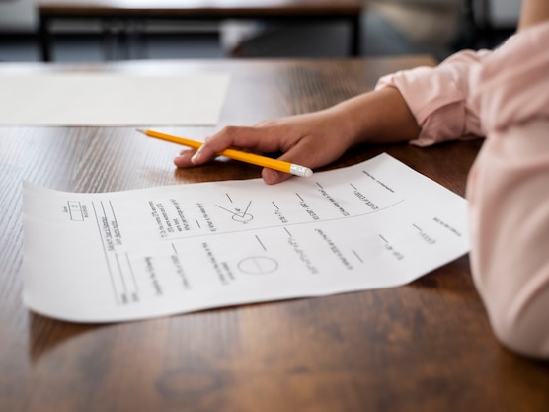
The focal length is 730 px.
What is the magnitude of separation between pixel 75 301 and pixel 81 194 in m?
0.22

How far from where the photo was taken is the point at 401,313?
1.55 feet

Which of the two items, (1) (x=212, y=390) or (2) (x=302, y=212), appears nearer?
(1) (x=212, y=390)

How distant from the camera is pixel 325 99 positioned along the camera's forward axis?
39.5 inches

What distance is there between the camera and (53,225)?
0.60 metres

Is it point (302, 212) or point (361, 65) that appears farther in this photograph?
point (361, 65)

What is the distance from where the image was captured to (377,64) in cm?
120

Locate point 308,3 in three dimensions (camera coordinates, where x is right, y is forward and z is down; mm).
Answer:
(89, 1899, -528)

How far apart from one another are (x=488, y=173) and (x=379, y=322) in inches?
4.7

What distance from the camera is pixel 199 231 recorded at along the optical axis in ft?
1.93

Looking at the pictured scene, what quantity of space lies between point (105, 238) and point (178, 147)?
10.8 inches

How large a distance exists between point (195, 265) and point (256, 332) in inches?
3.8

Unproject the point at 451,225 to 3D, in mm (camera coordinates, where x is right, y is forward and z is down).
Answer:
(141, 578, 16)

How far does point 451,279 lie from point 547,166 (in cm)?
14

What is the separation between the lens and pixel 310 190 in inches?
27.0

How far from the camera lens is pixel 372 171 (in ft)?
2.39

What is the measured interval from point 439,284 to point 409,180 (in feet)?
0.64

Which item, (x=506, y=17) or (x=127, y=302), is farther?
(x=506, y=17)

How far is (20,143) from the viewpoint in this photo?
846 millimetres

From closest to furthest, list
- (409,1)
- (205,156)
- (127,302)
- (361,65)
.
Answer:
(127,302)
(205,156)
(361,65)
(409,1)

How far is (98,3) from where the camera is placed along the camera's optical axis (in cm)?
185

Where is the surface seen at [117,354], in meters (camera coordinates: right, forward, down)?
(-0.09, 0.43, 0.09)

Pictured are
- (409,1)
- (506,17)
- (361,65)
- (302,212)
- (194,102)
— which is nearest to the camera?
(302,212)
